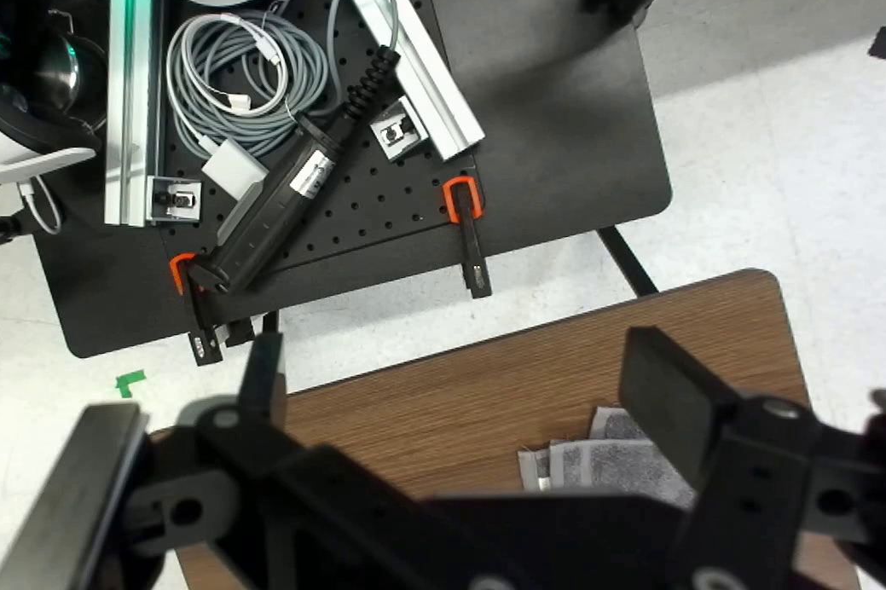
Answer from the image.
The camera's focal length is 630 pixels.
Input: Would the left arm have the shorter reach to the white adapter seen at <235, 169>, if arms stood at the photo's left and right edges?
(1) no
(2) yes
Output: (2) yes
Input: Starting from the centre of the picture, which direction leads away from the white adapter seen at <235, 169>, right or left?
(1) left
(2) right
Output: (2) right
